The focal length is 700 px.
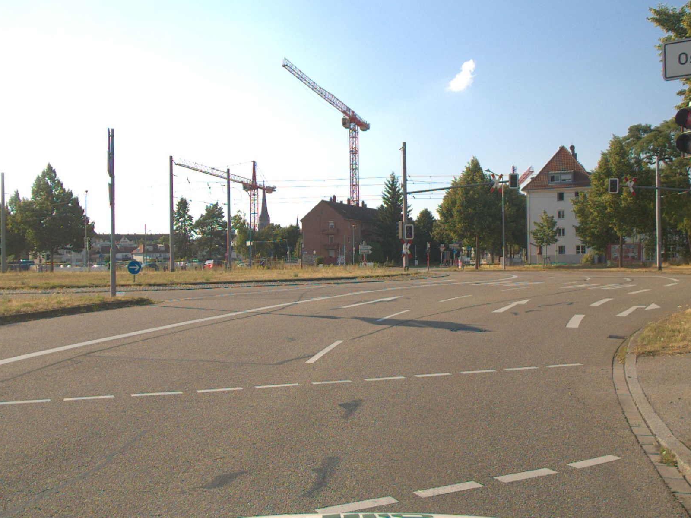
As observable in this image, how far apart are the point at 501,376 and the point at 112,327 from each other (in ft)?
29.7

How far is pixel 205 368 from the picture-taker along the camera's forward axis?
9.50m

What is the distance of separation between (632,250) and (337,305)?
201ft

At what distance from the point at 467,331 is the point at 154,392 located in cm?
777

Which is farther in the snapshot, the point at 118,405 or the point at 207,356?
the point at 207,356

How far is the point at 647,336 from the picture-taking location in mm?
11832

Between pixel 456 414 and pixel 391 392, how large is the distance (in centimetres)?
119

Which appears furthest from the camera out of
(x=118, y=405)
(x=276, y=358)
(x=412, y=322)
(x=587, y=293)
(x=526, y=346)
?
(x=587, y=293)

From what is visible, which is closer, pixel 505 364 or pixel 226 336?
pixel 505 364

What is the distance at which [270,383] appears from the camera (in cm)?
845

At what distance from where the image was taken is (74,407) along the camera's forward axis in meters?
6.97

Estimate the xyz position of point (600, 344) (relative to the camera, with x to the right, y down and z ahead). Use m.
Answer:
(4.38, 1.40, 12.03)

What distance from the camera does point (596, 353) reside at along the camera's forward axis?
36.0ft

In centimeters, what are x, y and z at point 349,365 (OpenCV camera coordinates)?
(6, 142, 980)

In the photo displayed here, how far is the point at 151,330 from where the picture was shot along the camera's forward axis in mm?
14468

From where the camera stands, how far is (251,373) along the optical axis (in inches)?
359

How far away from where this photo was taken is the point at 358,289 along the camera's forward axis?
28103mm

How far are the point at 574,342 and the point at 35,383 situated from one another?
28.6 ft

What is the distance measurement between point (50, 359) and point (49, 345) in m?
1.87

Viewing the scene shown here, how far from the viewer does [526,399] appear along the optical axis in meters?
7.50

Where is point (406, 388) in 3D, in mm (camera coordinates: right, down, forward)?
(707, 1443, 8138)

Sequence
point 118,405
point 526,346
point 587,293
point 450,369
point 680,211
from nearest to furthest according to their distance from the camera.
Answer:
point 118,405 < point 450,369 < point 526,346 < point 587,293 < point 680,211

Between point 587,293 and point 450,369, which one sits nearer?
point 450,369
